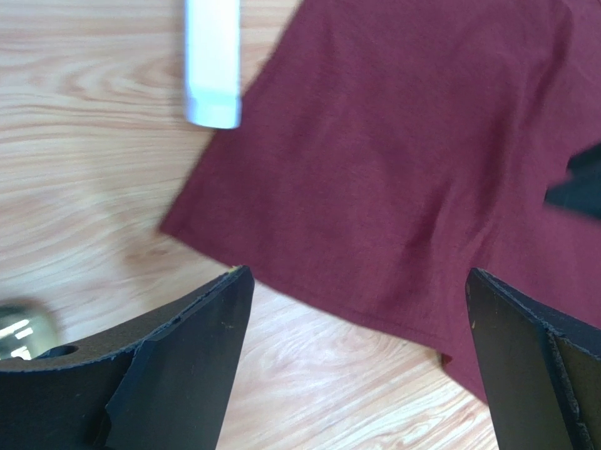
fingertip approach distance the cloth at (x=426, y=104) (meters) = 0.23
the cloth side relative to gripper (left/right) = right
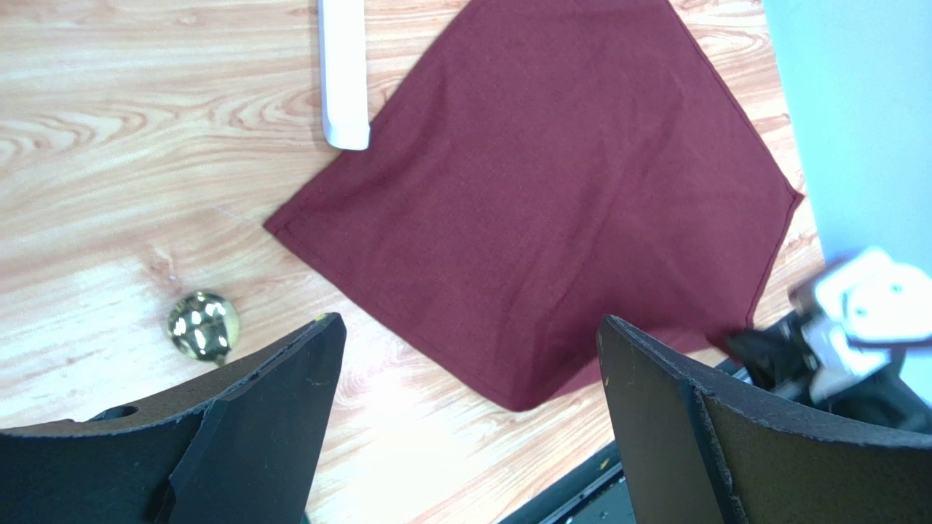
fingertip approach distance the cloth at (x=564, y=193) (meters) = 0.27
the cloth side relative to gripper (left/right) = right
